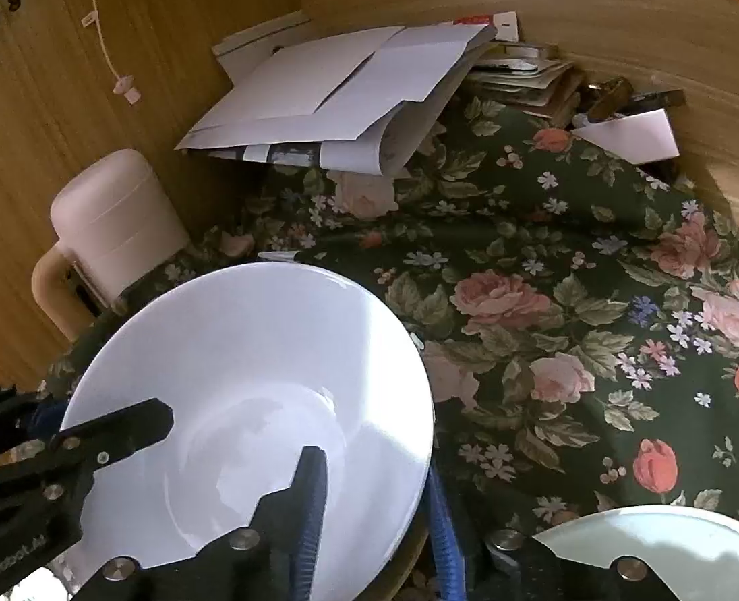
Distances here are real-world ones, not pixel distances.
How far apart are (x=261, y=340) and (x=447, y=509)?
0.373 ft

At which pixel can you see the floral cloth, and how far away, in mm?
(584,332), 217 mm

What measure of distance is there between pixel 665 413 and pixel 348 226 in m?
0.25

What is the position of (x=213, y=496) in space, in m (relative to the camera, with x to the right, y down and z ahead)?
(-0.066, 0.080, 0.152)

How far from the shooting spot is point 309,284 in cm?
16.1

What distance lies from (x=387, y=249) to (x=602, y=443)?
0.20 metres

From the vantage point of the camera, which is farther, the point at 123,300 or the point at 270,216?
the point at 270,216

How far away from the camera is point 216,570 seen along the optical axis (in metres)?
0.06

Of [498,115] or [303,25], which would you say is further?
[303,25]

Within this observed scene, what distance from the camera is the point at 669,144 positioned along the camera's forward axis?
8.08 inches

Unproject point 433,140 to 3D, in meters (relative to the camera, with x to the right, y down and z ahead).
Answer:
(0.039, -0.099, 0.242)

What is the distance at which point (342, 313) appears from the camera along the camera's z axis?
154mm

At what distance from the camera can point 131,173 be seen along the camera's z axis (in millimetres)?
231

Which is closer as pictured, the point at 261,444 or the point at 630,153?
the point at 261,444

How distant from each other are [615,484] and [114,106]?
40.5 centimetres

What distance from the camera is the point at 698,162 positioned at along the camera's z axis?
0.25 metres

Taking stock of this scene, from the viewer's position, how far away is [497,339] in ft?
0.75

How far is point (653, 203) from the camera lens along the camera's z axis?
216 mm
